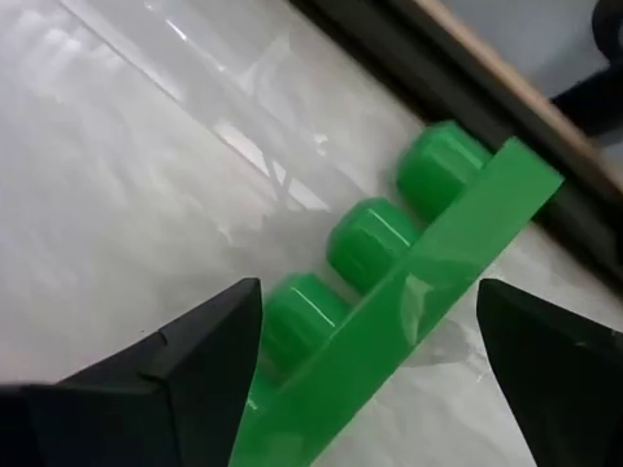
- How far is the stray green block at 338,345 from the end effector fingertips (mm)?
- 18 millimetres.
